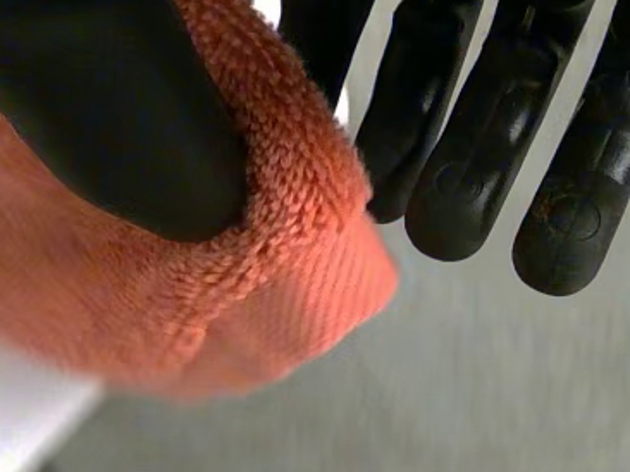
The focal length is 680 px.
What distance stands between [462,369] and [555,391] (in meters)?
0.10

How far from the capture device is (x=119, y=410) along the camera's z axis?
922mm

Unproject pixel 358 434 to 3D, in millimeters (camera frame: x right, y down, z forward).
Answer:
(54, 242, 812)

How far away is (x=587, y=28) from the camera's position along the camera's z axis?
1.825 ft

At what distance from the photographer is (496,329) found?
698mm

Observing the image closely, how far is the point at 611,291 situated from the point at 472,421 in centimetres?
22.1

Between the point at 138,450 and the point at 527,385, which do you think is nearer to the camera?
the point at 527,385

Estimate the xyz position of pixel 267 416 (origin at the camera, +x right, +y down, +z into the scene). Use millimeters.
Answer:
(-59, 226, 846)

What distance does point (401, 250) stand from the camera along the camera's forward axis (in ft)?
2.27

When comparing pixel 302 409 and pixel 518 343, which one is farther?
pixel 302 409

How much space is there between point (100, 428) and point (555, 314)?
0.64 meters

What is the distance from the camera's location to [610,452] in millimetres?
716

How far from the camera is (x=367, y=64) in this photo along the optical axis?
626mm

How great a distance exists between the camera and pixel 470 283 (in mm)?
685

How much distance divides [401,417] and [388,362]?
0.08 meters

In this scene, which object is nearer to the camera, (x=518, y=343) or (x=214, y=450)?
(x=518, y=343)

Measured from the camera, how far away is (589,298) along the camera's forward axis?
652mm

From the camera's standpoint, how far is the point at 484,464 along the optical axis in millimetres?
775

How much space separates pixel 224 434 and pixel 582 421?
1.465ft

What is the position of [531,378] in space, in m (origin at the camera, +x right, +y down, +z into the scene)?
(0.232, 0.152, 0.708)

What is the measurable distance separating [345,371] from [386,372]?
0.161ft
